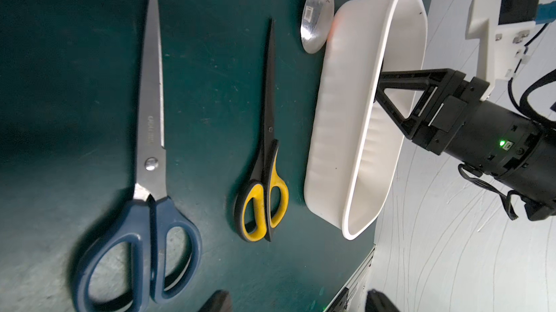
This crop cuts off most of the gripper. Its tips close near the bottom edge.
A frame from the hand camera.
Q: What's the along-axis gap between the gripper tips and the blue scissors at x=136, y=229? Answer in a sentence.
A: Ignoring sideways offset, the blue scissors at x=136, y=229 is ahead of the fingertips along the gripper's pointing direction by 3.4 cm.
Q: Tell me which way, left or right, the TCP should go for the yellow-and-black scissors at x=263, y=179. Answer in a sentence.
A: The lateral correction needed for the yellow-and-black scissors at x=263, y=179 is to the left.
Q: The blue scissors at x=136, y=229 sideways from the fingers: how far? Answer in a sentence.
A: Measured sideways from the fingers, the position of the blue scissors at x=136, y=229 is 8.8 cm left.
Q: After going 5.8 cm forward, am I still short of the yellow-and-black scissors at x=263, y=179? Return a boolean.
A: true
